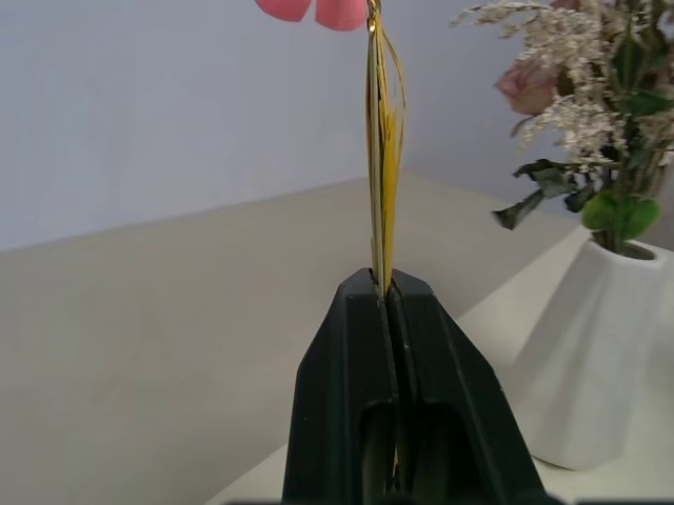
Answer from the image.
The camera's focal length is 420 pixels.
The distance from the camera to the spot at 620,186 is 21.0 centimetres.
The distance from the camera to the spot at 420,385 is 6.2 centimetres.
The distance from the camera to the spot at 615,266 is 22.0 centimetres.
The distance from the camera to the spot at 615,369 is 23.7 centimetres.
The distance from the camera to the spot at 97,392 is 28.4 centimetres.
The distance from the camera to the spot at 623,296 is 22.1 centimetres.
